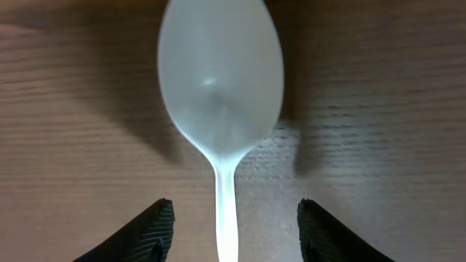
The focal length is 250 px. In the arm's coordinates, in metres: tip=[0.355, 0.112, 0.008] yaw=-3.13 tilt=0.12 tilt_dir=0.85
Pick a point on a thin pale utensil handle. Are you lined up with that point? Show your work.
Thin pale utensil handle: pixel (226, 216)
Going straight down, the gripper lands at: (233, 179)
Gap right in the picture ≈ -0.004 m
Gap up in the picture ≈ -0.027 m
Picture right, in the arm's axes = (cos(yaw), sin(yaw)) = (cos(-3.13), sin(-3.13)) = (-1.000, -0.012)
Picture up, in the arm's axes = (-sin(yaw), cos(yaw)) = (0.012, -1.000)
Move = gap right * picture right + gap up * picture up = -0.004 * (-1.000, -0.012) + (-0.027) * (0.012, -1.000) = (0.004, 0.027) m
Target = tip + move = (0.355, 0.112) + (0.004, 0.027) = (0.359, 0.139) m
Length of the move = sqrt(0.004^2 + 0.027^2) = 0.027 m
Lined up (within 0.02 m)? 0.027 >= 0.02, so no
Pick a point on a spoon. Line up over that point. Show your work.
Spoon: pixel (221, 66)
Going straight down, the gripper lands at: (233, 179)
Gap right in the picture ≈ -0.004 m
Gap up in the picture ≈ 0.054 m
Picture right, in the arm's axes = (cos(yaw), sin(yaw)) = (cos(-3.13), sin(-3.13)) = (-1.000, -0.012)
Picture up, in the arm's axes = (-sin(yaw), cos(yaw)) = (0.012, -1.000)
Move = gap right * picture right + gap up * picture up = -0.004 * (-1.000, -0.012) + 0.054 * (0.012, -1.000) = (0.005, -0.054) m
Target = tip + move = (0.355, 0.112) + (0.005, -0.054) = (0.360, 0.058) m
Length of the move = sqrt(0.005^2 + (-0.054)^2) = 0.054 m
Lined up already (within 0.02 m)? 0.054 >= 0.02, so no
